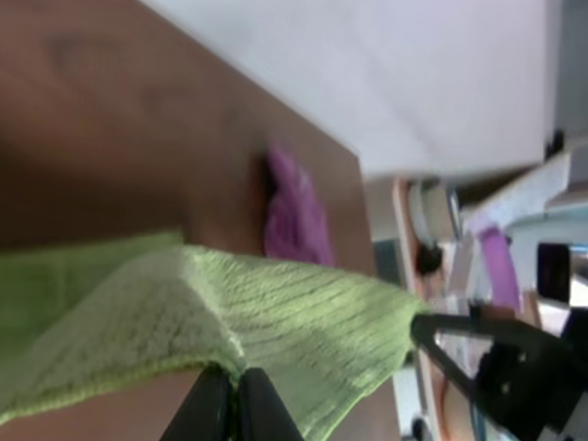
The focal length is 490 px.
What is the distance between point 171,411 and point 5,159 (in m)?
0.242

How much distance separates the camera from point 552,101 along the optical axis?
3.544 feet

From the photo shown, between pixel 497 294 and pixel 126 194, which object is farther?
pixel 497 294

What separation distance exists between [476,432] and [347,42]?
43.78 inches

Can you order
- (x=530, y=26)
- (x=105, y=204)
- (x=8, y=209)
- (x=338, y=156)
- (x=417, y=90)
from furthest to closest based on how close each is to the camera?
(x=338, y=156)
(x=417, y=90)
(x=530, y=26)
(x=105, y=204)
(x=8, y=209)

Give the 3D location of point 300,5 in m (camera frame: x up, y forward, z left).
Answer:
(0.247, 0.564, -0.006)

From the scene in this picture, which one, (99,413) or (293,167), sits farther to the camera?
(293,167)

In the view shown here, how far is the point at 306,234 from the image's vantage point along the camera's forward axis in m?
0.629

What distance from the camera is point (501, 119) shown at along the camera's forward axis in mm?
1111

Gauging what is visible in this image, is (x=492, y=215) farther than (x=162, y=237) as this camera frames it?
Yes

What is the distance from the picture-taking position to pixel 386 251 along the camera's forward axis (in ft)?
4.510

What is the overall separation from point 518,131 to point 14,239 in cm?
117.9

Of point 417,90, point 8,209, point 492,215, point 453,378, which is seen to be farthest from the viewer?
point 492,215

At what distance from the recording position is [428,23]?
0.672 meters

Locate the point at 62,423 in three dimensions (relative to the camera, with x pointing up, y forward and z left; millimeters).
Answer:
(-133, 298, 151)

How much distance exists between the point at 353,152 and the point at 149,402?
2.680 feet

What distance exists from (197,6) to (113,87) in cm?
16.9

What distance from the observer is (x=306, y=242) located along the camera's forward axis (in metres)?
0.627

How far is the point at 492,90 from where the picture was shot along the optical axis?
37.17 inches

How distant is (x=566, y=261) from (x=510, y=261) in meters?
1.679

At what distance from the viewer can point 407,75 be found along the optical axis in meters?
0.807

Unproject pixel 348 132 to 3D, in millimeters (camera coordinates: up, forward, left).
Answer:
(174, 987, -104)

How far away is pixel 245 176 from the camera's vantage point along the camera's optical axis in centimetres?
59.5
